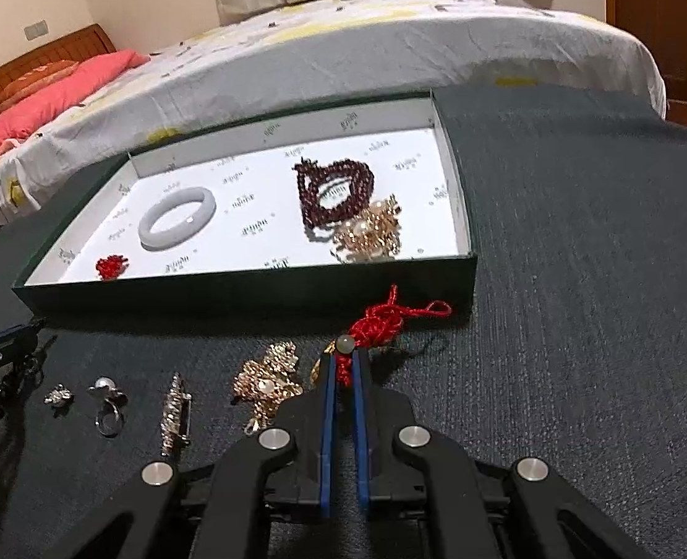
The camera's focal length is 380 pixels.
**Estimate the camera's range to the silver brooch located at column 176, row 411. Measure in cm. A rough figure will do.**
15 centimeters.

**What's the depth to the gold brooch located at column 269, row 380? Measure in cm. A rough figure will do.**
15 centimeters.

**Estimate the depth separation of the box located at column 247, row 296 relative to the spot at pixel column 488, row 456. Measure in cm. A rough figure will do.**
6 centimeters.

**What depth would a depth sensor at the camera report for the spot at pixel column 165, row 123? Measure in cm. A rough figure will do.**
56 centimeters.

